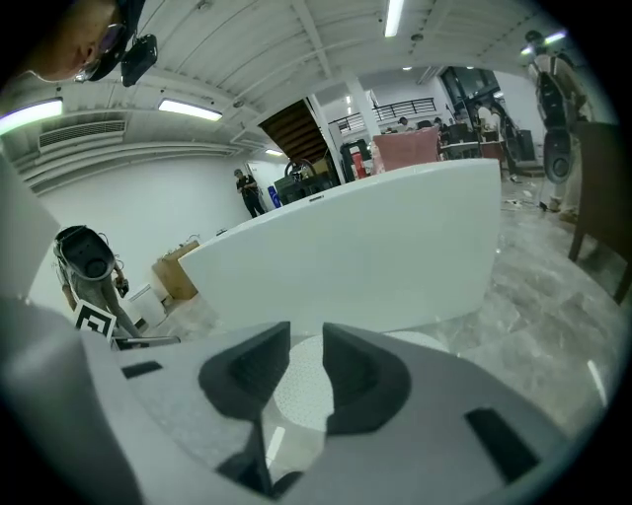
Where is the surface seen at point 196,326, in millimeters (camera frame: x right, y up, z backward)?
(-953, -638, -1020)

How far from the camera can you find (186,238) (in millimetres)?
2403

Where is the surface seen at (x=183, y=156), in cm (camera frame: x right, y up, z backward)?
(-273.9, 211.6, -236.0)

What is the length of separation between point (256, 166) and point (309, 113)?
98.26 inches

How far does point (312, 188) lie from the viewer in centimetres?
291.3

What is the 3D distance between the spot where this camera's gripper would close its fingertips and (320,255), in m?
0.327

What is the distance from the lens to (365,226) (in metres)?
0.359

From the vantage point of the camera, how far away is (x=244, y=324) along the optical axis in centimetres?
73.8

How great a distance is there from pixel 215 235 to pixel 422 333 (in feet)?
11.994

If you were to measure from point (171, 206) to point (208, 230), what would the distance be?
36.06 inches

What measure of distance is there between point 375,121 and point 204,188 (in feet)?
12.581

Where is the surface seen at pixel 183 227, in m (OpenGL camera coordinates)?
(-2.403, 0.484, -2.370)

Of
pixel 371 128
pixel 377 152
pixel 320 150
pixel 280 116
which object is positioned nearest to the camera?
pixel 377 152

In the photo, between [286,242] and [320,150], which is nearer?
[286,242]

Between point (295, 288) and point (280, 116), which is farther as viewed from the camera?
point (280, 116)

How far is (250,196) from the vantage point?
11.187 feet

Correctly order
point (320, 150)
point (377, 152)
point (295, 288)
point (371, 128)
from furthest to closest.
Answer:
point (320, 150)
point (371, 128)
point (377, 152)
point (295, 288)

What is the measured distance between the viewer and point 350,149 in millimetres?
2648

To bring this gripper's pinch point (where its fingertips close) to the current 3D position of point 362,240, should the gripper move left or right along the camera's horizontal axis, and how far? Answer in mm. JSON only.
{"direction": "right", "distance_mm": 151}

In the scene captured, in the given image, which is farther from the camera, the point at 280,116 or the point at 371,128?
the point at 280,116

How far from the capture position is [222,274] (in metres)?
0.582

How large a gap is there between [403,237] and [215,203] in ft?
12.563

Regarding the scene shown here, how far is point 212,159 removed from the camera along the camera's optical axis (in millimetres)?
3082

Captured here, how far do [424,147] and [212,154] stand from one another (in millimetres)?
4256

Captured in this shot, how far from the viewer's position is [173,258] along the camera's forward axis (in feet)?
4.833

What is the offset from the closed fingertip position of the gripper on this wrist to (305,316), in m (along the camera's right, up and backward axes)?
(-0.003, -0.204, -0.466)

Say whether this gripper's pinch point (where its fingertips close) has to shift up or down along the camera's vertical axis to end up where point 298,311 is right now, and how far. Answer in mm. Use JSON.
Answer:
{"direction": "down", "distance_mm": 180}
